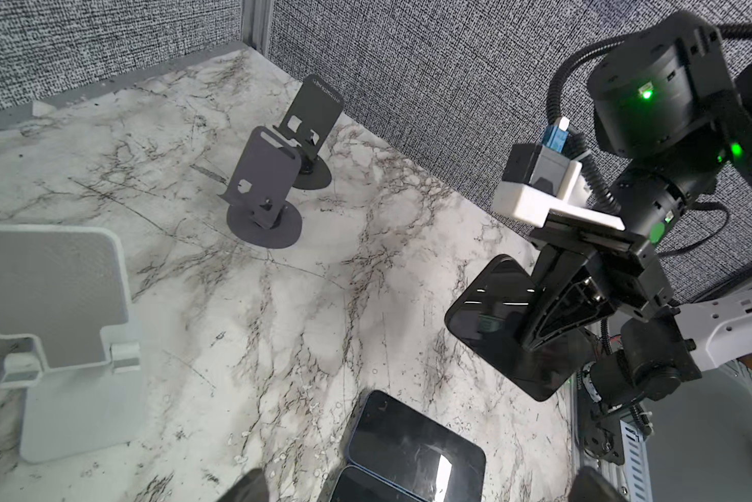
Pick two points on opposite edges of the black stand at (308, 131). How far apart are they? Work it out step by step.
Actual size ≈ 6.8 cm
Edges: (276, 126), (328, 135)
Size in the image = sqrt((328 - 276)^2 + (135 - 126)^2) = 53 px
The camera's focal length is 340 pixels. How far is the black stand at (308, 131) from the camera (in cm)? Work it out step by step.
Depth = focal length * actual size / size in the image = 340 * 6.8 / 53 = 43.6 cm
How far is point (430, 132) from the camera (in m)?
0.672
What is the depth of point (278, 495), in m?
0.279
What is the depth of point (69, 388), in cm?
24.9
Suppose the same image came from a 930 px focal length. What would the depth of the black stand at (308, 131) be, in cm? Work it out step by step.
Depth = focal length * actual size / size in the image = 930 * 6.8 / 53 = 119.3 cm
